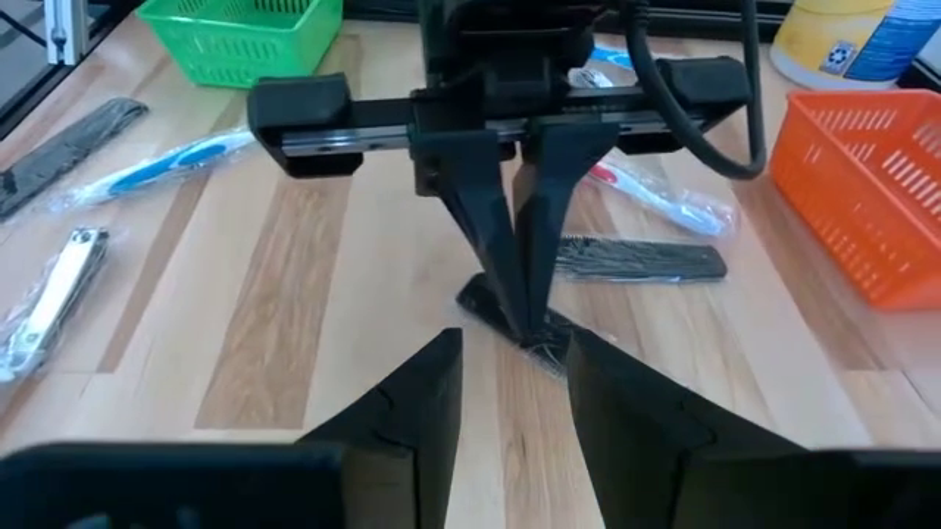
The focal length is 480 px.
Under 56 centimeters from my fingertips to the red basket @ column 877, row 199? yes
